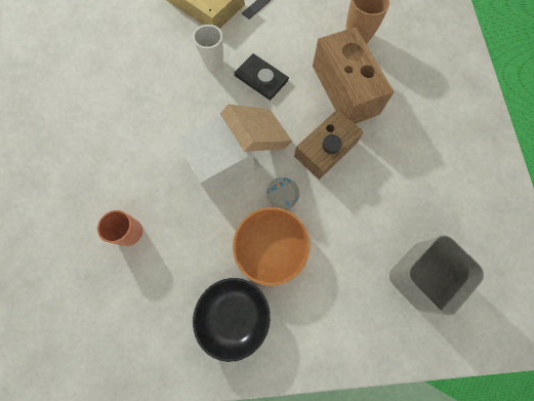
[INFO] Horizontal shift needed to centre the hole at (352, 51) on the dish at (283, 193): 24.5 cm
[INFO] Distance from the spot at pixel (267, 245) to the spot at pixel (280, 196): 8.0 cm
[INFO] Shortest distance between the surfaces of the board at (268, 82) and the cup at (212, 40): 2.7 cm
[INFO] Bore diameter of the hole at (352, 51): 3.5 cm
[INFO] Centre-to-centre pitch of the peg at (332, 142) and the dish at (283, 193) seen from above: 9.9 cm
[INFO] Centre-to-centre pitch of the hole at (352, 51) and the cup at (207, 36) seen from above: 23.5 cm
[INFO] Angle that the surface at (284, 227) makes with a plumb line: 90 deg
